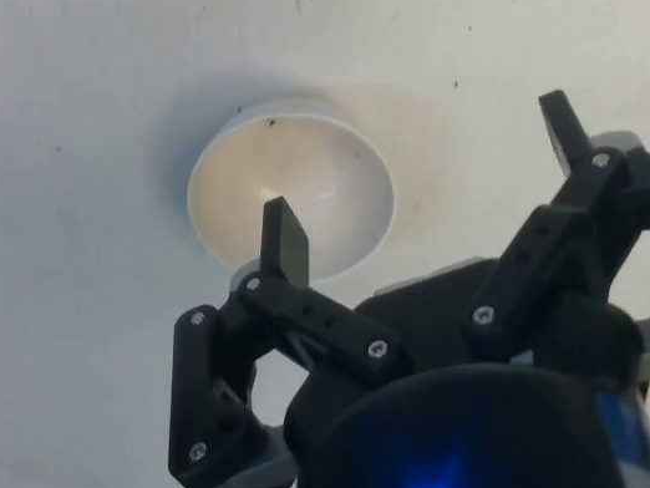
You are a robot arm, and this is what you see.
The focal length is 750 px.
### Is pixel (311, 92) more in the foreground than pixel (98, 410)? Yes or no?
yes

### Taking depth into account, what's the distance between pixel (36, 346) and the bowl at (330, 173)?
27.2 centimeters

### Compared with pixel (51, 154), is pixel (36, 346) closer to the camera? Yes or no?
no

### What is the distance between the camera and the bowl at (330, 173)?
47.2 centimeters

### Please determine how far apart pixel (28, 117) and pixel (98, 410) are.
27.0 centimeters

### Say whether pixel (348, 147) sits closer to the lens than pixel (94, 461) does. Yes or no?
yes

